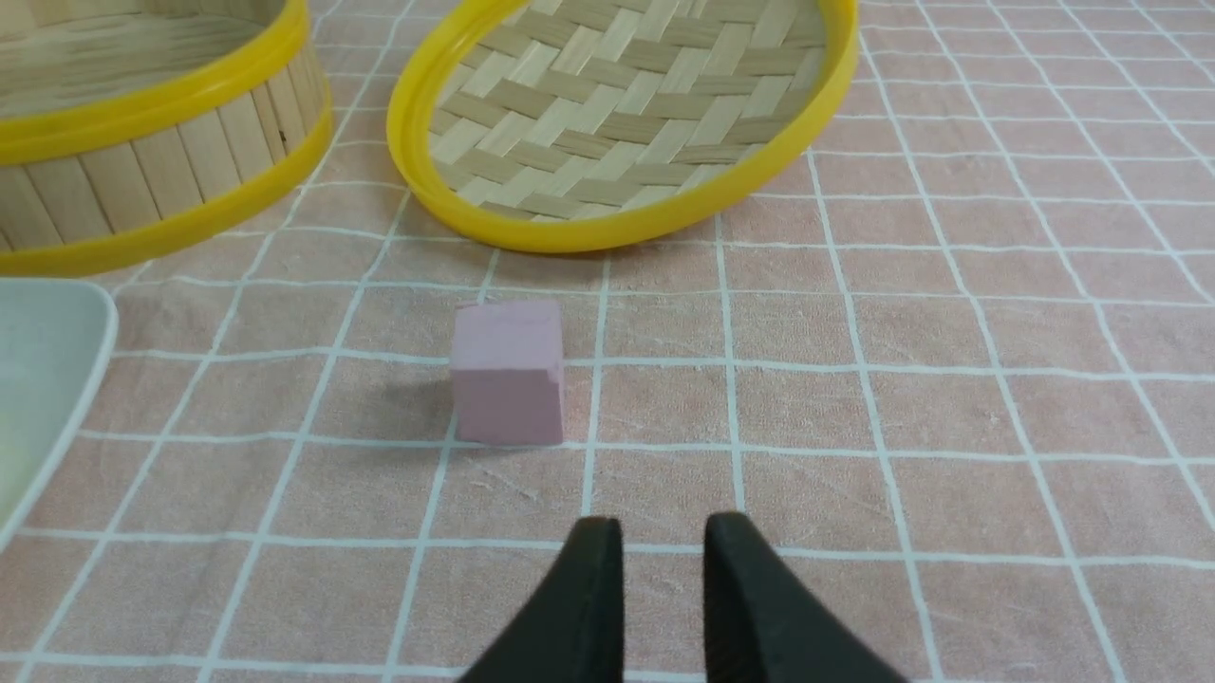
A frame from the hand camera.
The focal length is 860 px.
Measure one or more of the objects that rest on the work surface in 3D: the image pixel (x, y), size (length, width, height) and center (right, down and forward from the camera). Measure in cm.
- pink cube: [507, 366], [3.5, 3.2, 3.5], [-3.1, 1.2, 28.5] cm

